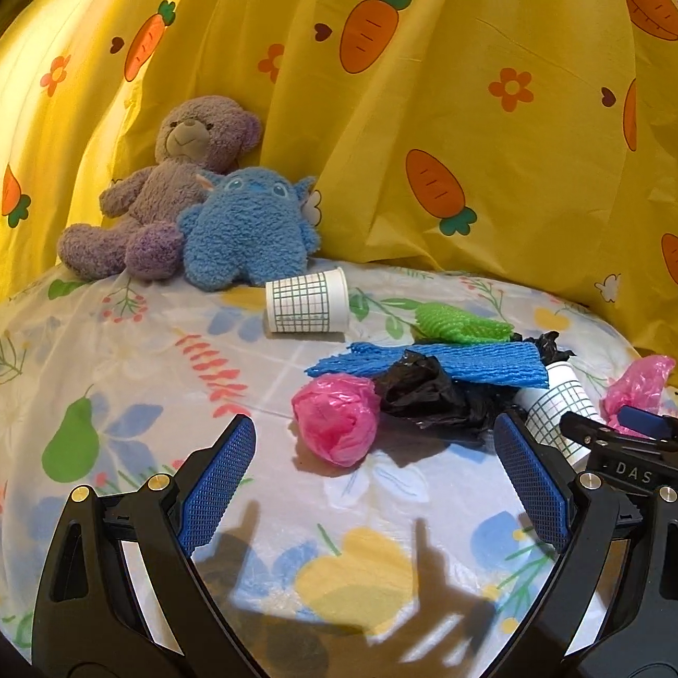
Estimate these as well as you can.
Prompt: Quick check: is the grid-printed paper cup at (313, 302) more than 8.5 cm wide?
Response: Nope

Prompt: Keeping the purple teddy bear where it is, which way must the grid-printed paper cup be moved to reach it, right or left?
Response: Left

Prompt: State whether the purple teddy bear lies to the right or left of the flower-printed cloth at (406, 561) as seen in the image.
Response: Left

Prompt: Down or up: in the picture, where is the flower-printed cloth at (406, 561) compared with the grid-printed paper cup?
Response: Down

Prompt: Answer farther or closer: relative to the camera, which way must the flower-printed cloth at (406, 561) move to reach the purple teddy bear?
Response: Farther

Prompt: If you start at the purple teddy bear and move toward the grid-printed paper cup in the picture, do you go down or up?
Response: Down

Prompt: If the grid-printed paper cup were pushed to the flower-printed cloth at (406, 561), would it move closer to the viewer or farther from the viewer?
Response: Closer

